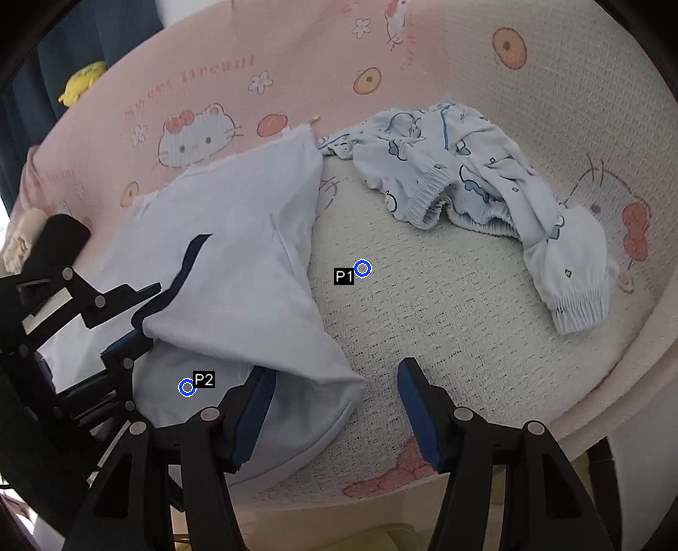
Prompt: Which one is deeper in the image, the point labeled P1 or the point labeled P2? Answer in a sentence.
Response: Out of the point labeled P2 and the point labeled P1, the one further from the camera is the point labeled P1.

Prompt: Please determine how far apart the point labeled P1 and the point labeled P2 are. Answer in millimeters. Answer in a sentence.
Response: The direct distance between the point labeled P1 and the point labeled P2 works out to 132 mm.

